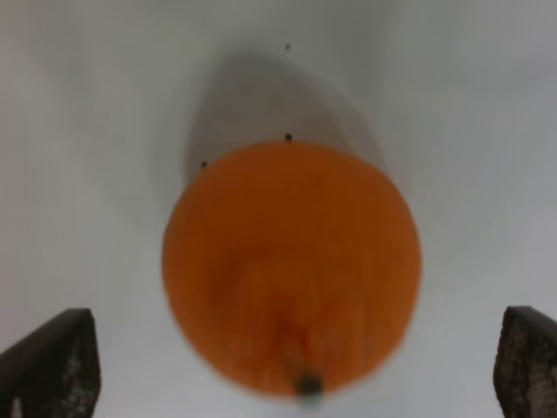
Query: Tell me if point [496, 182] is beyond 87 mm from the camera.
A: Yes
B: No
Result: A: Yes
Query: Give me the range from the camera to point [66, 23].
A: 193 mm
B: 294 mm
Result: A: 193 mm
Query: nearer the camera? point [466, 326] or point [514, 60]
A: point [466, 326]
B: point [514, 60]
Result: B: point [514, 60]
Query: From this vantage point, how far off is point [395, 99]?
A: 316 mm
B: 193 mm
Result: B: 193 mm
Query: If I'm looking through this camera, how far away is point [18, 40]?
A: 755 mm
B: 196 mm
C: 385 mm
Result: B: 196 mm
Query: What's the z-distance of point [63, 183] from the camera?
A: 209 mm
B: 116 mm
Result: A: 209 mm
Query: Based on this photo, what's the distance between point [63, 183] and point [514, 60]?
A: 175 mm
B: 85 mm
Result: A: 175 mm
